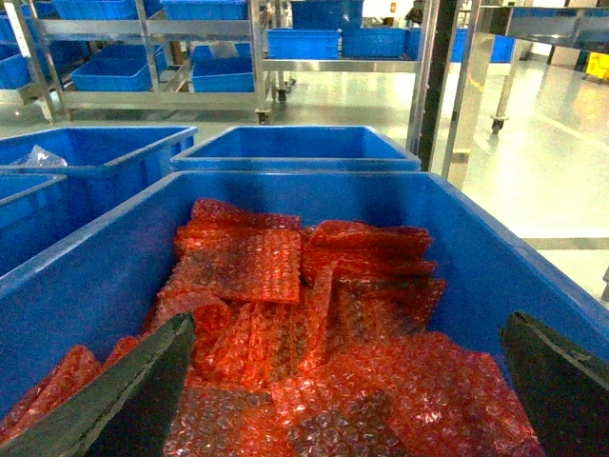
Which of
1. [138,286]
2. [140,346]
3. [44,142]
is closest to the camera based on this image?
[140,346]

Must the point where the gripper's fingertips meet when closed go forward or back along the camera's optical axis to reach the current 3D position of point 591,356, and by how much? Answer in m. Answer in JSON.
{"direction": "back", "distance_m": 0.018}

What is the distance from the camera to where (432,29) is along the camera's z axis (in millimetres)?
674

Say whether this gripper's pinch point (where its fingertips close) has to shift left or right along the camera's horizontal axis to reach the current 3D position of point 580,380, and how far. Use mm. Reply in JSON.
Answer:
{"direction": "right", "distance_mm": 46}

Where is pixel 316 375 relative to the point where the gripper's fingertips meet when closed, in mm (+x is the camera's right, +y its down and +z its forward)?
(-4, 71, 156)

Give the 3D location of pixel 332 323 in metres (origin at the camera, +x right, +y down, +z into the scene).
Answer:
(0.021, 0.078, 0.346)

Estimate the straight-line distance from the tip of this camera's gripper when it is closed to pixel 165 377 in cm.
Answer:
4.5

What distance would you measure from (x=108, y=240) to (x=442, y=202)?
0.34 m

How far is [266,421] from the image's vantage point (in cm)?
23.1

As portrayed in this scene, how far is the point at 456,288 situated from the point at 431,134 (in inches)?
18.99

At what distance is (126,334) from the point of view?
1.098ft

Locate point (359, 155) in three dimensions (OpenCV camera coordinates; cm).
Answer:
(12.3, -20.3, 95.3)

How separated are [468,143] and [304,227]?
0.46m

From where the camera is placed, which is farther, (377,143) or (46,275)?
(377,143)

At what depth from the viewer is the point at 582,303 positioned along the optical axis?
8.07 inches

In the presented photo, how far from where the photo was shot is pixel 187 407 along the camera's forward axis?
0.744 feet

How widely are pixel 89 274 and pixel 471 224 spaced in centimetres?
32.3

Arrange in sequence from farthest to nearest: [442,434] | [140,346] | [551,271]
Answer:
[551,271]
[442,434]
[140,346]

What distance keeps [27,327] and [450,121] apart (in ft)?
2.52

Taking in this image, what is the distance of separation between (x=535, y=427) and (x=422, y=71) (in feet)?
2.41

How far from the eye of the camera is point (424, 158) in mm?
787

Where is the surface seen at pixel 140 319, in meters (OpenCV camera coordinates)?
(-0.160, 0.078, 0.360)

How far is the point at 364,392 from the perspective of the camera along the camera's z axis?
0.24m

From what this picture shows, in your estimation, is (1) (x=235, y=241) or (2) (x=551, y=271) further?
(1) (x=235, y=241)

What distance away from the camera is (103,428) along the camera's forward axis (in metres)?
0.06

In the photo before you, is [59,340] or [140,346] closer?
[140,346]

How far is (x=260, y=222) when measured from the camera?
0.47m
